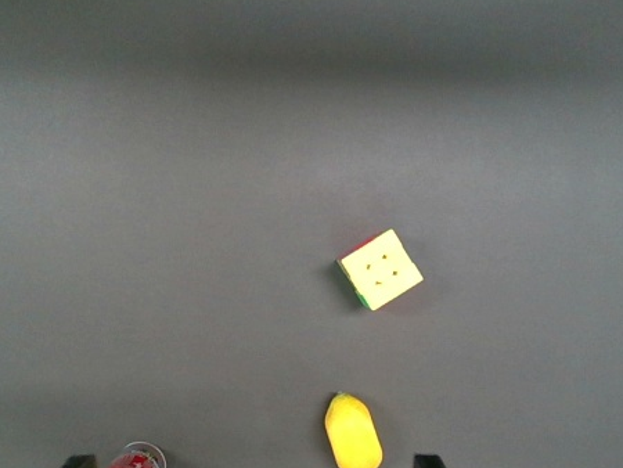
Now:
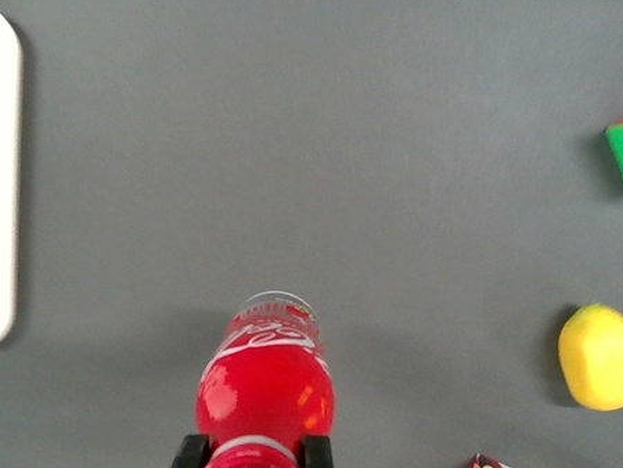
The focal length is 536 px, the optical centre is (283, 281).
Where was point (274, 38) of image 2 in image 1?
[81, 222]
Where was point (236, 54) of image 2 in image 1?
[54, 237]
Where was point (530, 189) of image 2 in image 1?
[287, 310]
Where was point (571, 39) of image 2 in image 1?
[299, 199]
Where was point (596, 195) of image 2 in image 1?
[338, 309]
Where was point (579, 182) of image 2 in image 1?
[323, 301]
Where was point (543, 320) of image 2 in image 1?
[314, 407]
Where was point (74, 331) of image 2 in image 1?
out of view
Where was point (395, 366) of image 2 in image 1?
[205, 455]
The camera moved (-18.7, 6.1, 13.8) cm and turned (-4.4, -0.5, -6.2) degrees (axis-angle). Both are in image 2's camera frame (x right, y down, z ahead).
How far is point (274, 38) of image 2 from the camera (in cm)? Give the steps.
In image 1: (81, 222)
Lens distortion: small
Corrected for the turn = (81, 222) rotated by (4.4, 0.5, 6.2) degrees = (94, 159)
Disparity in x = 94 - 274 = -180 px
Pixels from centre = 94 - 283 = -189 px
Depth = (focal length * move right - pixels from centre * move ahead) / disparity = (536 * (-18.7) - (-189) * 13.8) / (-180) = (-10023.2 - (-2608.2)) / (-180) = -7415 / (-180) = 41.2 cm
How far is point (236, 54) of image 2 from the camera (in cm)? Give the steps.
In image 1: (54, 237)
Lens distortion: small
Corrected for the turn = (54, 237) rotated by (4.4, 0.5, 6.2) degrees = (65, 171)
Disparity in x = 65 - 236 = -171 px
Pixels from centre = 65 - 283 = -218 px
Depth = (focal length * move right - pixels from centre * move ahead) / disparity = (536 * (-18.7) - (-218) * 13.8) / (-171) = (-10023.2 - (-3008.4)) / (-171) = -7014.8 / (-171) = 41.0 cm
